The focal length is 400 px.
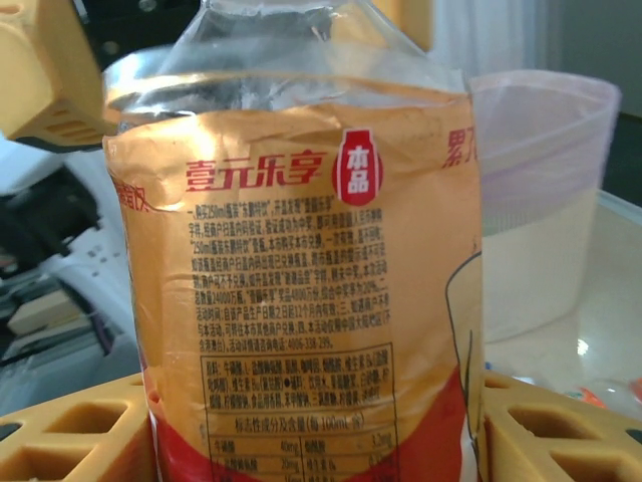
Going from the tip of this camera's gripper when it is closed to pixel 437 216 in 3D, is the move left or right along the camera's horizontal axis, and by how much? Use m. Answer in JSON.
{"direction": "right", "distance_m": 0.017}

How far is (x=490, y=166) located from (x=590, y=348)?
30.7 centimetres

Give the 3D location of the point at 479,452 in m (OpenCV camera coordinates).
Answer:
(0.027, 0.036, 0.065)

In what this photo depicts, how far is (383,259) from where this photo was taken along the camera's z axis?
2.20 inches

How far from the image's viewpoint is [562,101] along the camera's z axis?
19.31 inches

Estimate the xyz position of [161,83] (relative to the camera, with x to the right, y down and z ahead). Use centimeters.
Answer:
(-2.2, -2.2, 5.6)

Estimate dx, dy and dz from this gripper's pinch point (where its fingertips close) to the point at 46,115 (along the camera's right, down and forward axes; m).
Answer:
(-0.068, -0.064, 0.004)

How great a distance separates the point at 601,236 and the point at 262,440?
2.554ft

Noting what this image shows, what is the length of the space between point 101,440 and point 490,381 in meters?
0.073

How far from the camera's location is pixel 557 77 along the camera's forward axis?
1.627ft

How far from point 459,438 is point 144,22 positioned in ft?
0.571

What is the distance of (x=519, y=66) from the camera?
76.3 centimetres

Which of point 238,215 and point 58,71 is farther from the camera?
point 58,71

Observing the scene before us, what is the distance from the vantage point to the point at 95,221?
442 mm

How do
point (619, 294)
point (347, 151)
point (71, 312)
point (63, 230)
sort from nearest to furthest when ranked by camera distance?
point (347, 151)
point (63, 230)
point (619, 294)
point (71, 312)

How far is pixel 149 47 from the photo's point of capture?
0.523 ft

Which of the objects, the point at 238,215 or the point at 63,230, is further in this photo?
the point at 63,230

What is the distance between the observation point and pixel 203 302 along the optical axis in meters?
0.056

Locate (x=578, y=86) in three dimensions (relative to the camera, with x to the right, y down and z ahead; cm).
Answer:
(30.7, -17.9, 46.3)

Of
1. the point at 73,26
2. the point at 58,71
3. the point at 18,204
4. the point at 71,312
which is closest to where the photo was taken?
the point at 58,71

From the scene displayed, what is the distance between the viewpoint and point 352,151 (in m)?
0.054

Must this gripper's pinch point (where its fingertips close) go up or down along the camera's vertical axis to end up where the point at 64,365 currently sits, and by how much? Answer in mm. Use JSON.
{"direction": "down", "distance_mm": 232}

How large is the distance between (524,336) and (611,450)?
0.565 metres

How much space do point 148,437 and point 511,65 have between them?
0.884m

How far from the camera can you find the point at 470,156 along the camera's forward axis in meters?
0.061

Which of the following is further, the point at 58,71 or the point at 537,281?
the point at 537,281

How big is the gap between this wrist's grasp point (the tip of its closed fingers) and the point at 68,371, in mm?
909
